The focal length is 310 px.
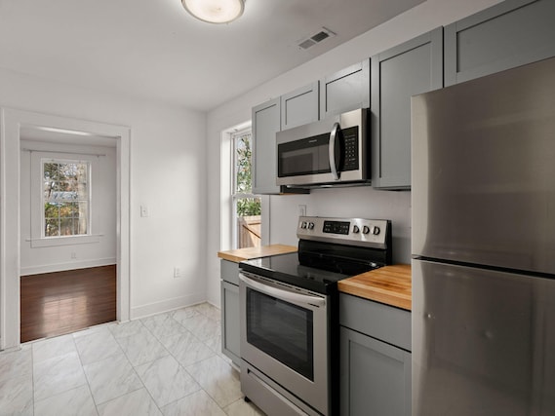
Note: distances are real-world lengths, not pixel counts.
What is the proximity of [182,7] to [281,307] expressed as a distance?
1841mm

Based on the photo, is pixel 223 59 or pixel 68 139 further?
pixel 68 139

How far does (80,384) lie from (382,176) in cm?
249

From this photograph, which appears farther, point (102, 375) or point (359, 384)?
point (102, 375)

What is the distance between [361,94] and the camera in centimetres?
181

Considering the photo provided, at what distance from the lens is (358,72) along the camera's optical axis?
183cm

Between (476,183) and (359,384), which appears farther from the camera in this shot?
(359,384)

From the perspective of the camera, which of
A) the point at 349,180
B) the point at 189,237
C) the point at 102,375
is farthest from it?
the point at 189,237

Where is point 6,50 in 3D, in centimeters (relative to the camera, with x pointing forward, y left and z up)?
(237, 204, 119)

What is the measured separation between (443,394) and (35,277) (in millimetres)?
6298

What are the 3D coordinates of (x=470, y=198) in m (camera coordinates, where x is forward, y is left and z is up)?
(0.94, -0.58, 0.03)

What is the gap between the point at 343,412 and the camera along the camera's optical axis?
152cm

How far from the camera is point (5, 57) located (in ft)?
8.19

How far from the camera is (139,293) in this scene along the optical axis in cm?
348

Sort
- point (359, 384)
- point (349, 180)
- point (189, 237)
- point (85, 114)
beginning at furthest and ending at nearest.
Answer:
point (189, 237) > point (85, 114) > point (349, 180) > point (359, 384)

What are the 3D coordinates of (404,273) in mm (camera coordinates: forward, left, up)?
(1671, -679, -349)

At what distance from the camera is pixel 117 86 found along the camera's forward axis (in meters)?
3.09

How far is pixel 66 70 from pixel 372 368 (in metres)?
3.23

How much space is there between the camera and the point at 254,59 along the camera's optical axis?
8.33 ft

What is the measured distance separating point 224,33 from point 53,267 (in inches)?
218

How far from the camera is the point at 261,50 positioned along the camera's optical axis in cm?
238

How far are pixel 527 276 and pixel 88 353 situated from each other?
3.13 m

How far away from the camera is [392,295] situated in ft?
4.26
